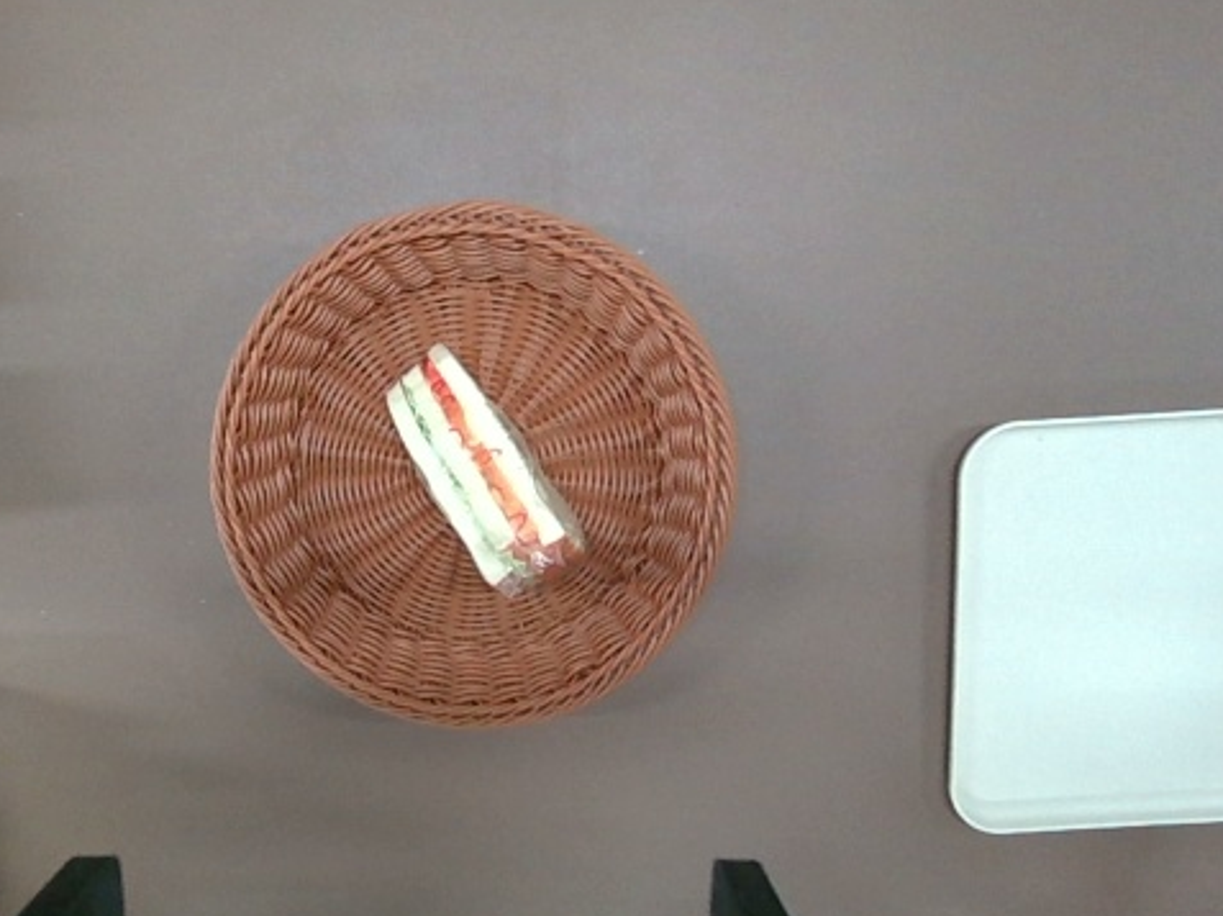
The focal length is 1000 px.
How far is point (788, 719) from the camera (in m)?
0.638
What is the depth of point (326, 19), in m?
0.563
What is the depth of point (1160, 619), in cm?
61.6
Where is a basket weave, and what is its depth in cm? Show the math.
Location: (580, 347)
Opposite edges: (252, 331), (696, 598)
Span in the image = √((696 - 252)² + (598 - 331)²) = 518 px
Physical span ≈ 28.7 cm
Distance from the camera = focal length × physical span / span in the image = 1000 × 28.7 / 518 = 55.4 cm
